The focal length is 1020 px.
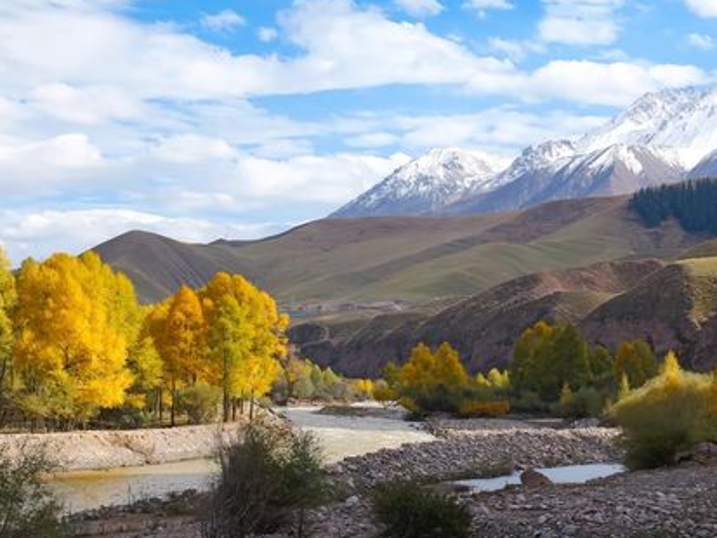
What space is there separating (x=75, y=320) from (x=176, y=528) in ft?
94.4

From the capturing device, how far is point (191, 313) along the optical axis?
64.9 metres

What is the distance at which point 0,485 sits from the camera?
16.4 m

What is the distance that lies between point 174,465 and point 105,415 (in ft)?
57.8

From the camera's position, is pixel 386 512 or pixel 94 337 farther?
pixel 94 337

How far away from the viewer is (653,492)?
105 feet

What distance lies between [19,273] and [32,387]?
22.6ft

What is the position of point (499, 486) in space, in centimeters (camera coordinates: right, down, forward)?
(560, 869, 4104)

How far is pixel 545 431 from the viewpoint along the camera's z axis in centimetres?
6775

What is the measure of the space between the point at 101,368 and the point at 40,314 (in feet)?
13.7

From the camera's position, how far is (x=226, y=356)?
208 feet

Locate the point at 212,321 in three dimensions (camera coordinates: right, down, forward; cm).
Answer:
(-928, 337, 6479)

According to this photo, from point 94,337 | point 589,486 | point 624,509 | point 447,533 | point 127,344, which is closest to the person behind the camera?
point 447,533

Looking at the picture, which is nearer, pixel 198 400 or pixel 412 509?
pixel 412 509

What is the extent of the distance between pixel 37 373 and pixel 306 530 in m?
34.6

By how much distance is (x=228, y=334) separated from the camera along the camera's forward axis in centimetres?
6361

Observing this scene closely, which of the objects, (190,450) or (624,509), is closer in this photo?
(624,509)

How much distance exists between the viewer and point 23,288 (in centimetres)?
5366

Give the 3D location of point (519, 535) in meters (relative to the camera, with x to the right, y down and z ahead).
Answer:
(4.03, 6.66, 25.73)

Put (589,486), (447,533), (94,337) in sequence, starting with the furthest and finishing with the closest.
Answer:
(94,337)
(589,486)
(447,533)

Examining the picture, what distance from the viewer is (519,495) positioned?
32342 mm

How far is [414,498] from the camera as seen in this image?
19.3 m

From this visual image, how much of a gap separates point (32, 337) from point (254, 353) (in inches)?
736
